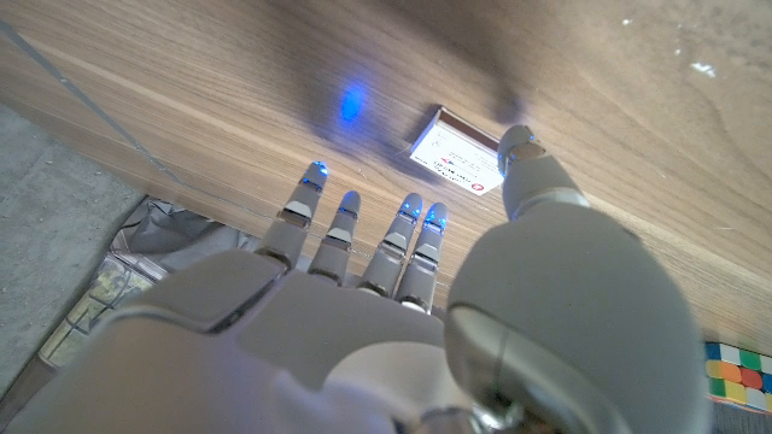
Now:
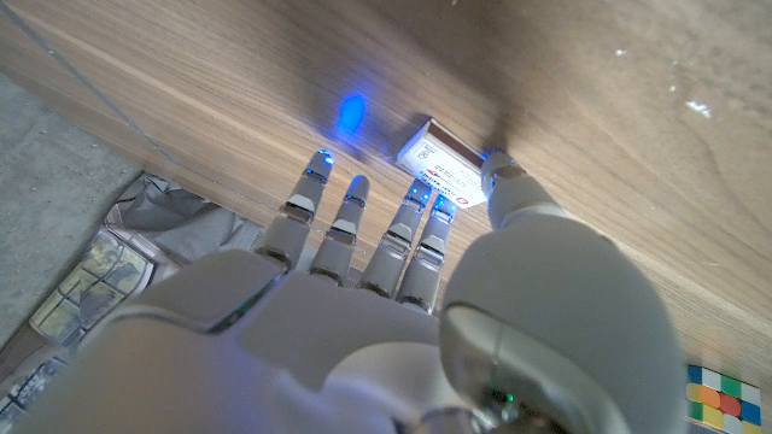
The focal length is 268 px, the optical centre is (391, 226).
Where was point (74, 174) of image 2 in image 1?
[79, 202]
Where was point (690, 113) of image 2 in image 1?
[695, 75]
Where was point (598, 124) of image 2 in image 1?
[607, 95]
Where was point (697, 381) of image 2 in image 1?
[716, 357]
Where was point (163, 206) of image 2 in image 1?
[168, 229]
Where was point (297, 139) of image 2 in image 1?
[308, 143]
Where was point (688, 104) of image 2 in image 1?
[693, 65]
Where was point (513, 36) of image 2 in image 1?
[523, 17]
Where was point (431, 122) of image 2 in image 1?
[441, 110]
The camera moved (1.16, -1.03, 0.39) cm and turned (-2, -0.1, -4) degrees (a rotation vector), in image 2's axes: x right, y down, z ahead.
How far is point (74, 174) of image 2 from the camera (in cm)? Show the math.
In image 1: (79, 202)
Lens distortion: small
With the camera's turn undone = (79, 202) rotated by (2, 0.1, 4) degrees = (81, 171)
Parallax in x = 81 - 74 = 7 px, too small to triangulate
Depth ≈ 53.8 cm
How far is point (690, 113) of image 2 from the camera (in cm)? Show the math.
In image 1: (695, 75)
Lens distortion: small, but non-square pixels can throw off triangulation
Depth ≈ 8.8 cm
